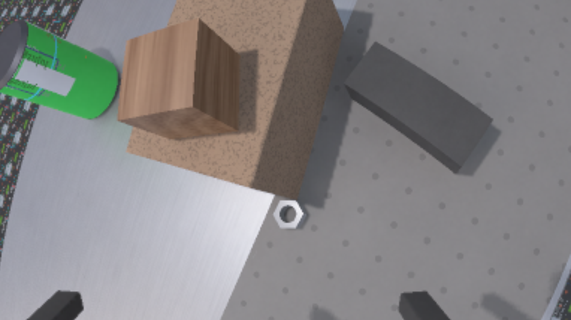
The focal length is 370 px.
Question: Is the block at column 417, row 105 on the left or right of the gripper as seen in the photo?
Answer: Right

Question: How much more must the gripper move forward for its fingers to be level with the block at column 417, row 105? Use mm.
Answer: 119mm

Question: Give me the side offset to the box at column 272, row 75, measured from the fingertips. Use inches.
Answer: Right by 0.5in

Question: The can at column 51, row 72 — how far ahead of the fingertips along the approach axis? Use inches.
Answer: 7.3in

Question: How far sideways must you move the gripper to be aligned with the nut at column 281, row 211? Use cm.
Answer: Right by 2.0cm

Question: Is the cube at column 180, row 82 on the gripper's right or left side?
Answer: Left

